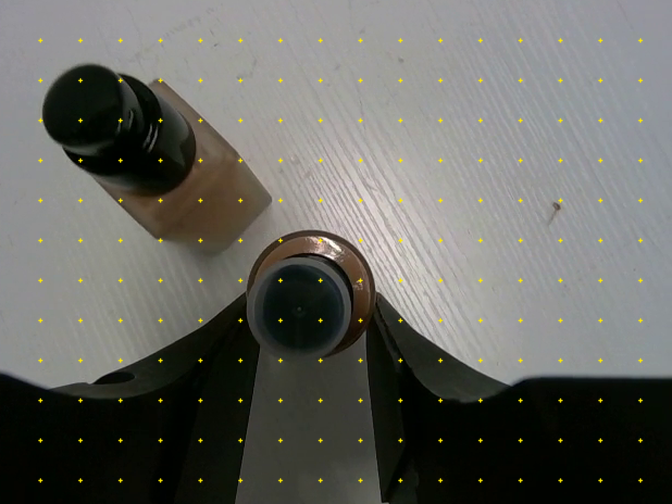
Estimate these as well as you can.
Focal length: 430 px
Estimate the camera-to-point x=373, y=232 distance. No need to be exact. 17 cm
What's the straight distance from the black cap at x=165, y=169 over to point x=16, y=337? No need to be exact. 13 cm
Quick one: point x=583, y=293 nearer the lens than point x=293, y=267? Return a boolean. false
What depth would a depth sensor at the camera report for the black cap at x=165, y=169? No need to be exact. 9 cm
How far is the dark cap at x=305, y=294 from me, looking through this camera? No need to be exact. 11 cm
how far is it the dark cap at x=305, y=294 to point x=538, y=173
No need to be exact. 12 cm
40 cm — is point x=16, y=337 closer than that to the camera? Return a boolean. true
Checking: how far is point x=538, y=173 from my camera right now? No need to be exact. 17 cm
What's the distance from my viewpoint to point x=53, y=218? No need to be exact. 17 cm
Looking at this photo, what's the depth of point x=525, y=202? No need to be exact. 17 cm
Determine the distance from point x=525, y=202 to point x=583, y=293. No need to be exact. 4 cm
